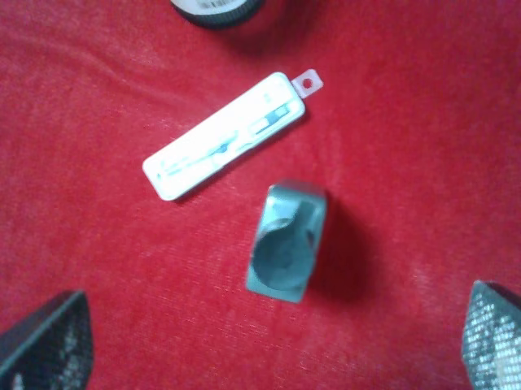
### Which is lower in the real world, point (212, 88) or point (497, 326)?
Point (212, 88)

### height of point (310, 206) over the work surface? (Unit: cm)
10.1 centimetres

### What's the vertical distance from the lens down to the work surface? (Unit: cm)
37.6 centimetres

